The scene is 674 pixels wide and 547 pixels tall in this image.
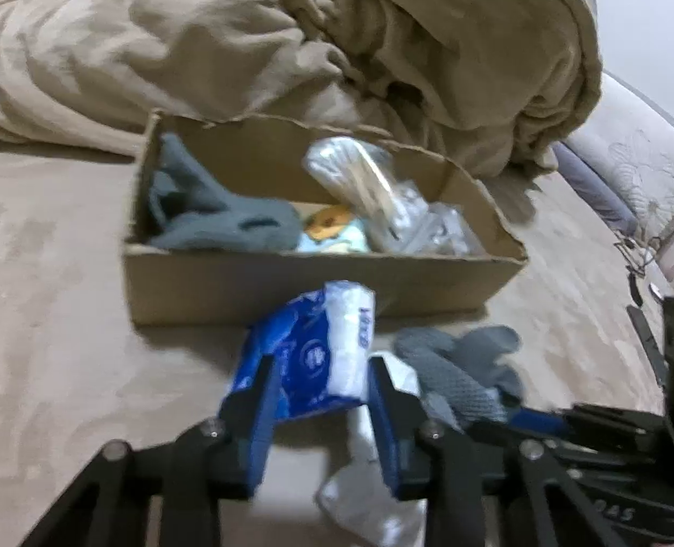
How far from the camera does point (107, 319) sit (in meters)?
0.144

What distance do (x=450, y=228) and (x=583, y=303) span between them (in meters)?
0.289

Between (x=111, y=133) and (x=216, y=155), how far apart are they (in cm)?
12.5

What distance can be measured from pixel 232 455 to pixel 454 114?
15.35 inches

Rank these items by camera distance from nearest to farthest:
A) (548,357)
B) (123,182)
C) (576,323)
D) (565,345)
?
(123,182), (548,357), (565,345), (576,323)

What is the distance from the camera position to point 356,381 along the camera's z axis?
11.4cm

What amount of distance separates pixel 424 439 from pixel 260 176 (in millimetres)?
211

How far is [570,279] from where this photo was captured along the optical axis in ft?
1.242

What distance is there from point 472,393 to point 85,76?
0.372 m

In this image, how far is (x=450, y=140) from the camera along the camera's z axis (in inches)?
15.12

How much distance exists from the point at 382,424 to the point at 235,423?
0.042m

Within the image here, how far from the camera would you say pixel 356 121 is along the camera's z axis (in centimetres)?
31.4

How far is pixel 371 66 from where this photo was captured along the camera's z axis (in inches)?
12.32

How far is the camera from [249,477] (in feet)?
0.209

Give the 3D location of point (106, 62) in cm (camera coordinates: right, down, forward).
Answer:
(-18.9, -18.1, 18.4)

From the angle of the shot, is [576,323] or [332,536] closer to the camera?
[332,536]

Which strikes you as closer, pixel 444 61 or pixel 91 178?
pixel 91 178

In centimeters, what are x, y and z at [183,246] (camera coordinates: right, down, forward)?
(-5.2, -1.0, 10.5)

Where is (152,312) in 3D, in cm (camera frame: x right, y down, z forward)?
(-8.9, 1.8, 14.1)

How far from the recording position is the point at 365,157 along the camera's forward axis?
0.180 meters

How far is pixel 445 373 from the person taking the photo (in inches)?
6.38

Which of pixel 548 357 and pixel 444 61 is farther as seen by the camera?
pixel 444 61

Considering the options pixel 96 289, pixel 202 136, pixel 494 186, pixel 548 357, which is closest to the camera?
pixel 96 289
